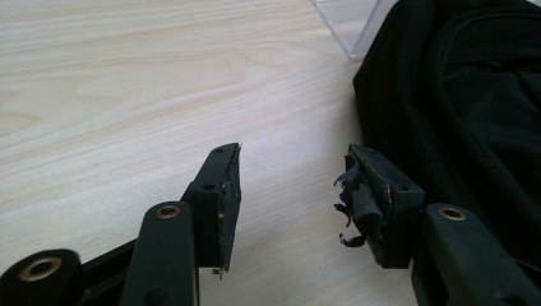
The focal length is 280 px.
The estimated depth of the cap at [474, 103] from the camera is 13 centimeters.
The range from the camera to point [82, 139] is 15 centimeters.
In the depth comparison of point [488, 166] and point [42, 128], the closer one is point [488, 166].
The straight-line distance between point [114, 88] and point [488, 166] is 19 centimeters.
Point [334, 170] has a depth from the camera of 16 centimeters.
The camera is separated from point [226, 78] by 18 centimeters.
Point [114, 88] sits 16 centimeters from the camera.
